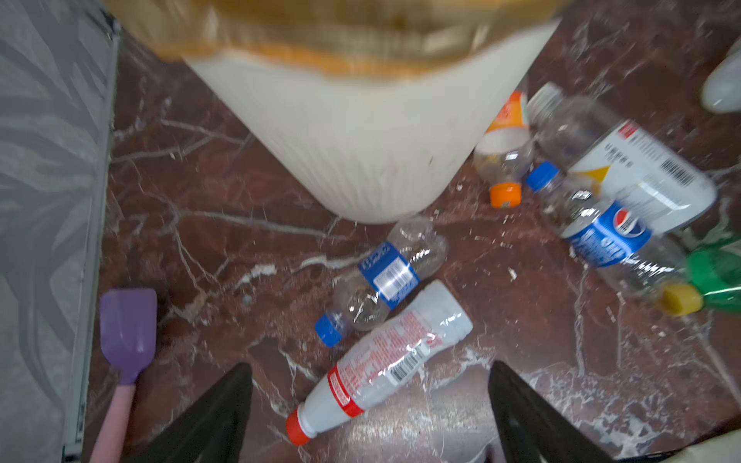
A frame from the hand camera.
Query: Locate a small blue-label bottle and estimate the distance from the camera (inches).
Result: <385, 276>, 10.0in
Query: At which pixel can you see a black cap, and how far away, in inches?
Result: no black cap in this image
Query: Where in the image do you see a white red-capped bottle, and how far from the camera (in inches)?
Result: <385, 356>, 9.4in
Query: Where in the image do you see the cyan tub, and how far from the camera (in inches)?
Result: cyan tub not visible
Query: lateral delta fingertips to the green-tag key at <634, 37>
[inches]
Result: not found
